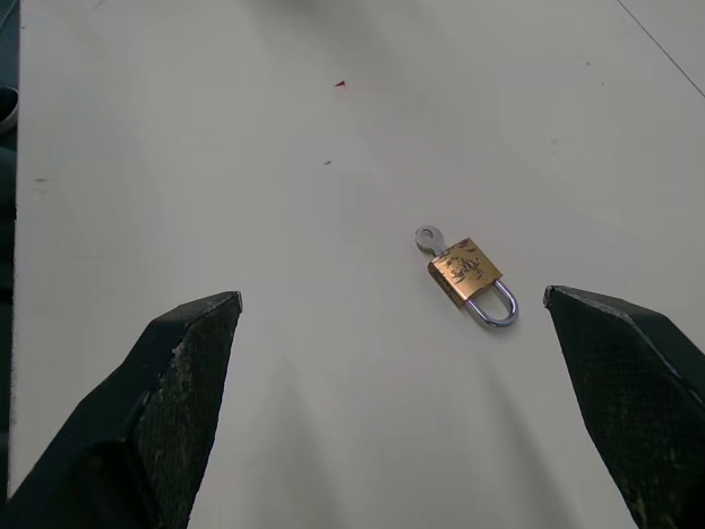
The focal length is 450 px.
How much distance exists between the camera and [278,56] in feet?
0.814

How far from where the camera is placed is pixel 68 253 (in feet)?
0.612

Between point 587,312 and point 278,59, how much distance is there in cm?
22.1

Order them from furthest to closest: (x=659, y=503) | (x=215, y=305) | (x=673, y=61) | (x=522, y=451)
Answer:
(x=673, y=61)
(x=522, y=451)
(x=215, y=305)
(x=659, y=503)

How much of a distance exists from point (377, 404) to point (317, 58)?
7.50 inches

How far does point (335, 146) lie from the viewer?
0.224 m

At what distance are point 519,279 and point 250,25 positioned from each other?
20.6 cm

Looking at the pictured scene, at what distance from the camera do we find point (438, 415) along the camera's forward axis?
0.549 feet

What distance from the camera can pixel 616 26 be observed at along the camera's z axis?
0.294 m

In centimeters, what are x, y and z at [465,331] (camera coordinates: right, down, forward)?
(4.7, 2.8, 18.7)

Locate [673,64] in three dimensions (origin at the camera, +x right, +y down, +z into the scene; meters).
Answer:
(0.207, -0.129, 0.285)

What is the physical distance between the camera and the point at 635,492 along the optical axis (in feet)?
0.235

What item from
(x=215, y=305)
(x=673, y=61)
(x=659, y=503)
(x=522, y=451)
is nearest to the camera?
(x=659, y=503)

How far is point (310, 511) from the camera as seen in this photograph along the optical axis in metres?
0.145

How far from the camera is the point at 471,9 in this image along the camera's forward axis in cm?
28.3

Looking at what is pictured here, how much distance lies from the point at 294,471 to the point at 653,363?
120 millimetres

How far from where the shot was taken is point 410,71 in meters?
0.253

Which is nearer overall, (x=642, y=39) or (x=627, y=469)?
(x=627, y=469)

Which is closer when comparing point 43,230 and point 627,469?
point 627,469

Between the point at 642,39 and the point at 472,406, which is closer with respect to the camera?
the point at 472,406

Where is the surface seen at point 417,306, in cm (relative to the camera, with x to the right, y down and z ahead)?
(2.7, 1.8, 19.0)

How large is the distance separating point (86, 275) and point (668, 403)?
196mm

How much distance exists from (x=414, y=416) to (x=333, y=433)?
31mm
